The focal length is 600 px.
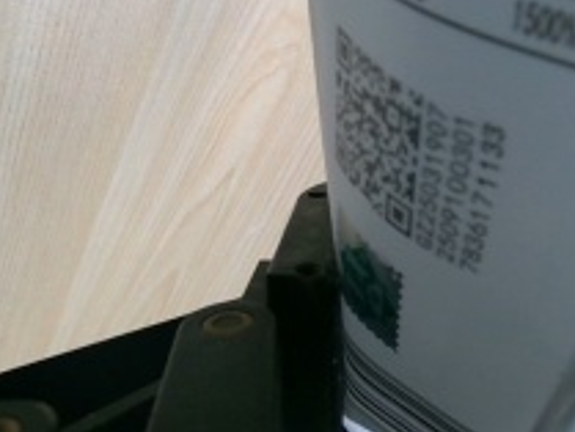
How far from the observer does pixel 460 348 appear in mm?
67

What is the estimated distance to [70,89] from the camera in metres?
0.239

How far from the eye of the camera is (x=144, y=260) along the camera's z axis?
1.164 ft

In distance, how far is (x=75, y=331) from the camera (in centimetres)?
37.4

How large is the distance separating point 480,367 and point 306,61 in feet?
0.820

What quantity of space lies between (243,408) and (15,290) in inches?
11.11

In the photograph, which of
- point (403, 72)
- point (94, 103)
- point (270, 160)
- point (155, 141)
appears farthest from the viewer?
point (270, 160)

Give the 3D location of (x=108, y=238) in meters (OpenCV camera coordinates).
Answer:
(-0.088, 0.011, 0.322)

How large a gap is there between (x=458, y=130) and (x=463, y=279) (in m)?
0.017

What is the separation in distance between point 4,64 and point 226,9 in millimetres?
82

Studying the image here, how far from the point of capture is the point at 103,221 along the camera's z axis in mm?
310

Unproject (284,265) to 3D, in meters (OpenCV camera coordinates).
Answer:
(0.000, 0.007, 0.083)

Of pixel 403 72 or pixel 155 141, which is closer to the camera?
pixel 403 72

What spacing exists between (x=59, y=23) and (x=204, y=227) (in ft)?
0.554

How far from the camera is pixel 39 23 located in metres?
0.212

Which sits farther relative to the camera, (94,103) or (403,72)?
(94,103)

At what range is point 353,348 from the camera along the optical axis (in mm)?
82

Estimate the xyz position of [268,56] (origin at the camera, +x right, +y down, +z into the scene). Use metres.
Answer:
(-0.008, -0.074, 0.281)

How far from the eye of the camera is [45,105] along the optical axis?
23.8 cm

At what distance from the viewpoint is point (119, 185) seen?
0.973ft

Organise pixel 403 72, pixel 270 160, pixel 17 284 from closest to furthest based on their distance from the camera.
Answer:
pixel 403 72 < pixel 17 284 < pixel 270 160

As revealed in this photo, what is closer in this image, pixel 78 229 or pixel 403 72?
pixel 403 72

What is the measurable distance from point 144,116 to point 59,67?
4.7cm
